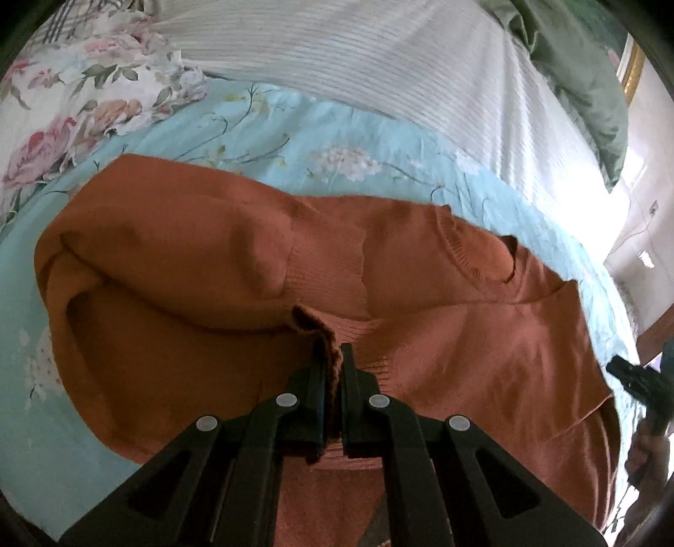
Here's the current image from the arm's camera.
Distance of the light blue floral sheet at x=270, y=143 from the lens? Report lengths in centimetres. 24.1 centimetres
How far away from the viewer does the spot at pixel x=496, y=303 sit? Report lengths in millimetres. 224 millimetres
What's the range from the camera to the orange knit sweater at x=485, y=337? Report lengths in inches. 7.6 inches
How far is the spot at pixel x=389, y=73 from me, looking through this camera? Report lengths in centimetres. 29.4 centimetres
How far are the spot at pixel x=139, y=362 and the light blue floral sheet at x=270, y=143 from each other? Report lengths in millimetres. 235 millimetres
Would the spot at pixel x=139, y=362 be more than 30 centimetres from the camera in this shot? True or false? False
